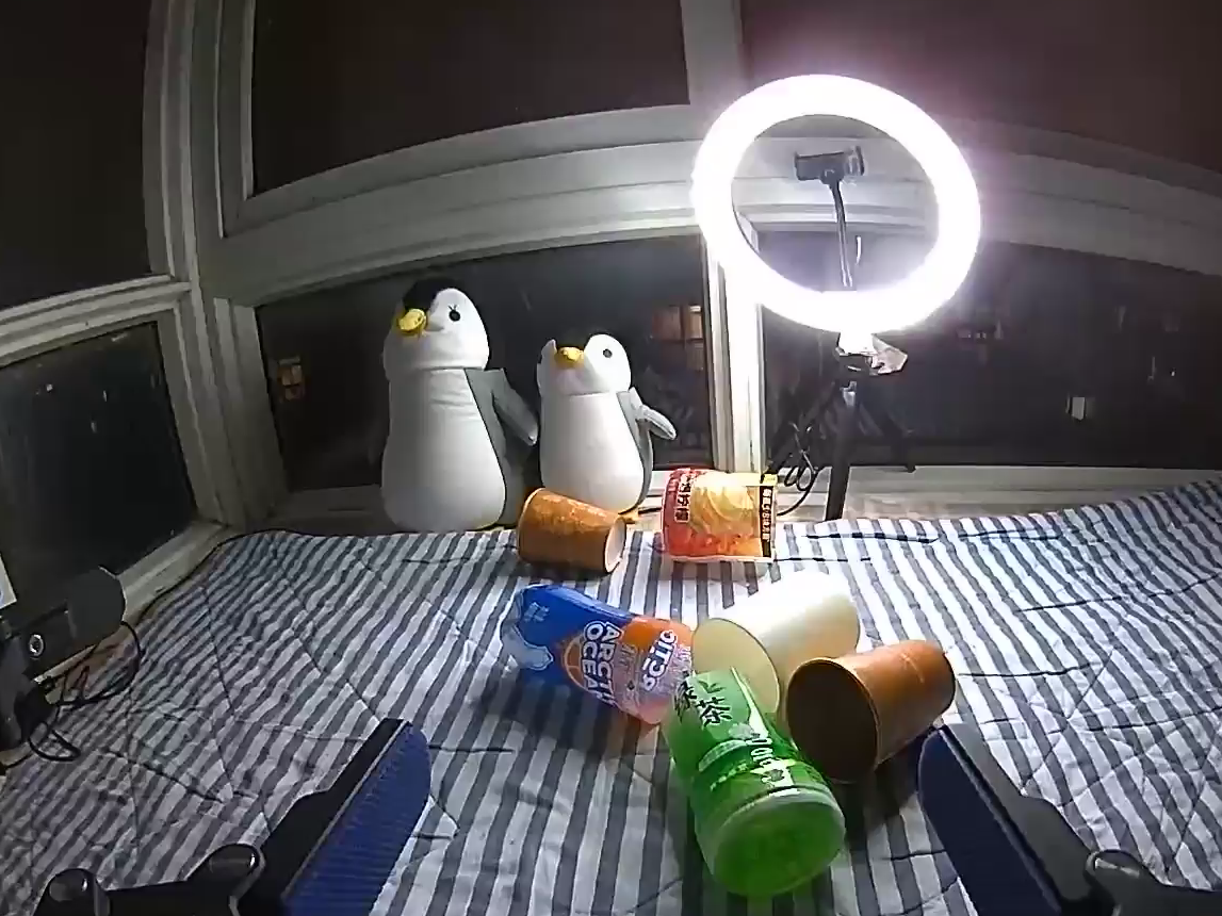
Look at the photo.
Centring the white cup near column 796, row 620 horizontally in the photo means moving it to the left.
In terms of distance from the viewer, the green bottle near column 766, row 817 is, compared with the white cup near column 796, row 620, closer.
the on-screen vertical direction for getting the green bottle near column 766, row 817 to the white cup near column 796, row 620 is up
